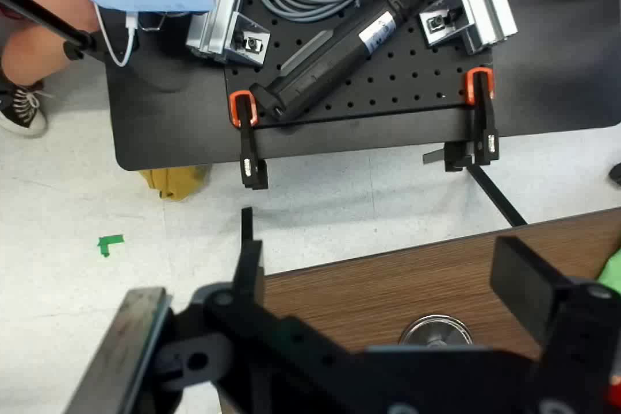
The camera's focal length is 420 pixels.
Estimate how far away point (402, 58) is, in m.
0.480
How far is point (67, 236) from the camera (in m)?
1.238
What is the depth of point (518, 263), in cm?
14.2
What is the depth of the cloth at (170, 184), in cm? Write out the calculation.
Real size ≈ 14.6 cm
Opposite edges: (149, 186), (204, 181)
Size in pixels = √((204 - 149)² + (186 - 181)²) = 55 px
Depth = focal length × real size / size in pixels = 420 × 14.6 / 55 = 111.5 cm
